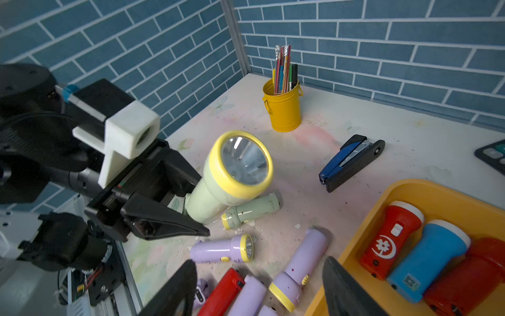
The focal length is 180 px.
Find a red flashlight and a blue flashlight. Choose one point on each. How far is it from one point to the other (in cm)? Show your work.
Red flashlight: pixel (230, 285), depth ≈ 29.8 cm
Blue flashlight: pixel (444, 242), depth ≈ 25.0 cm
Offset in the image plane ≈ 32.1 cm
Depth offset = 29.8 - 25.0 = 4.8 cm
Total distance = sqrt(offset in the image plane^2 + depth offset^2) = sqrt(32.1^2 + 4.8^2) = 32.5 cm
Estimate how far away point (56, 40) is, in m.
0.458
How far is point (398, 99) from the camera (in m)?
0.489
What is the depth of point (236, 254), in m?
0.320
